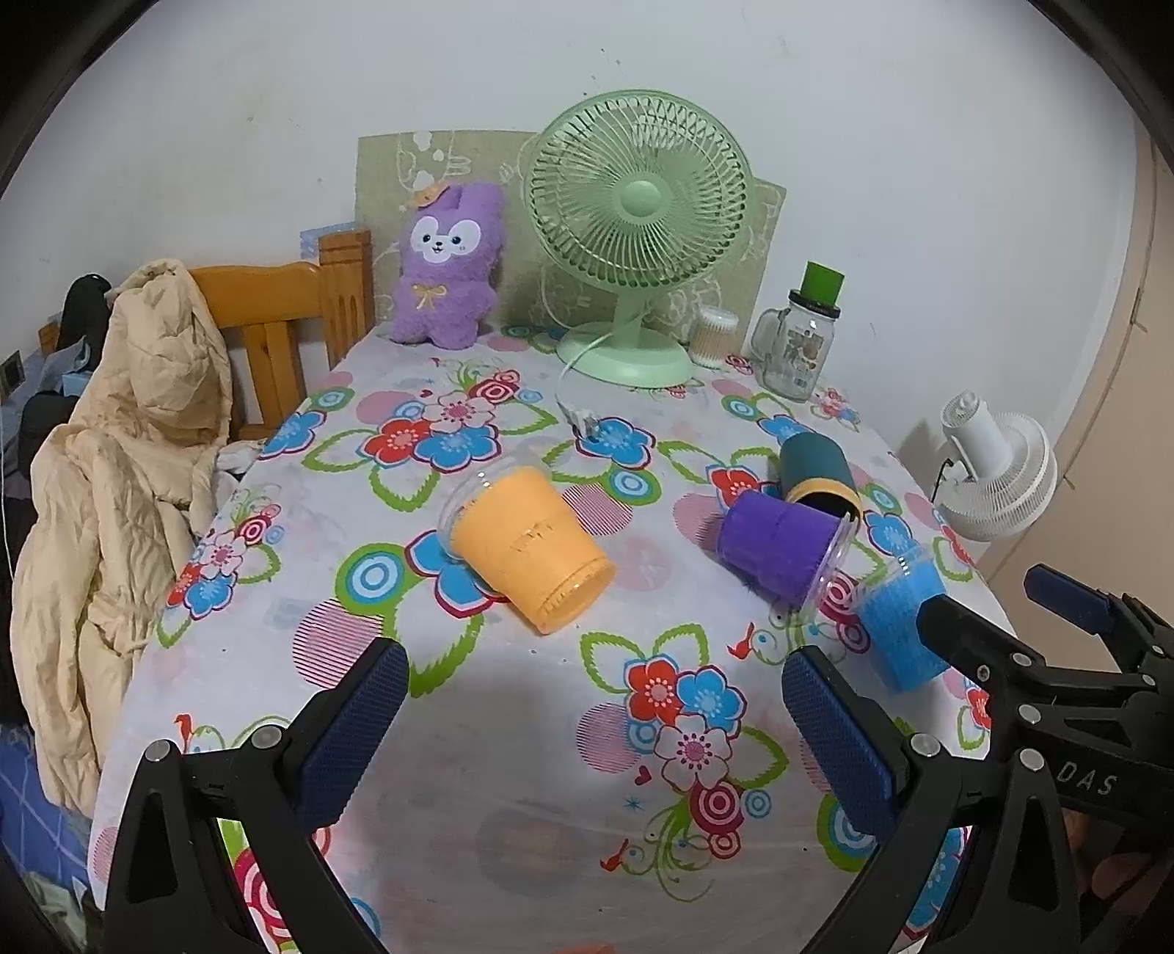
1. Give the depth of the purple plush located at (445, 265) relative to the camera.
roughly 45.5 cm
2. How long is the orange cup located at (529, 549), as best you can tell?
roughly 9.4 cm
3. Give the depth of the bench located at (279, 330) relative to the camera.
roughly 52.5 cm
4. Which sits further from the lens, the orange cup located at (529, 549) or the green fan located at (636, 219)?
the green fan
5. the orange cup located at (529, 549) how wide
roughly 6.1 cm
